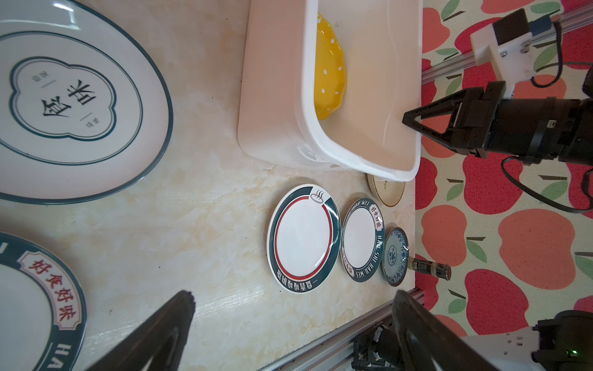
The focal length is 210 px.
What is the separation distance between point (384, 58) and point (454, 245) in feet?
2.08

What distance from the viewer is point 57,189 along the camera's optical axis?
0.19m

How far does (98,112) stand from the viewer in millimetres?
218

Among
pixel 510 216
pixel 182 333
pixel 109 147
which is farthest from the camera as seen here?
pixel 510 216

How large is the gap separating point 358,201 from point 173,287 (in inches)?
15.10

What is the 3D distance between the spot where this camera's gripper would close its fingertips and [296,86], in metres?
0.15

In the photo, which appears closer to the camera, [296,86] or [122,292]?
[296,86]

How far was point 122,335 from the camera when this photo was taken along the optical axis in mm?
226

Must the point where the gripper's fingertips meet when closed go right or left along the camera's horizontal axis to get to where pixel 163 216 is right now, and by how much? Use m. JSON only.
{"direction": "left", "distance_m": 0.156}

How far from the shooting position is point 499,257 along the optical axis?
59.2 cm

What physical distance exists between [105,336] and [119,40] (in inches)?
11.61

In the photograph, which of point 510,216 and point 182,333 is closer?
point 182,333

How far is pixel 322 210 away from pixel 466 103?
26.9cm

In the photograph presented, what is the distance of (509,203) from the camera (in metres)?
0.59

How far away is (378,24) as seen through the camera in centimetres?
35.0

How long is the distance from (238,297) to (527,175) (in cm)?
78.6

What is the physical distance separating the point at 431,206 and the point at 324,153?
735mm

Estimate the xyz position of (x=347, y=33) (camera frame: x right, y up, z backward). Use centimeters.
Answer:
(10.4, 25.8, -38.7)

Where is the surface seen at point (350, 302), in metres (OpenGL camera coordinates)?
(0.134, -0.259, -0.477)

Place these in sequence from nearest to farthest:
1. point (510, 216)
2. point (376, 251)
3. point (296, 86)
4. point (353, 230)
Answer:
point (296, 86)
point (353, 230)
point (376, 251)
point (510, 216)

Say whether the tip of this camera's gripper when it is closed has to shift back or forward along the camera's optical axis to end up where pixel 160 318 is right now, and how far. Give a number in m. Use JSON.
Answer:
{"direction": "back", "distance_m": 0.020}

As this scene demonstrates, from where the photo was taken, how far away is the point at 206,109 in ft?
0.95

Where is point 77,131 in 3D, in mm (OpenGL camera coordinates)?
(-215, 47, -207)

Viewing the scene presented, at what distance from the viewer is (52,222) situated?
0.650ft

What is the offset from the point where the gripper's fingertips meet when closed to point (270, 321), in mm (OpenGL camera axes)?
(-34, -165, -249)

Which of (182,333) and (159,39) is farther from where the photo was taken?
(159,39)

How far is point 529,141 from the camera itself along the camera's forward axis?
0.21m
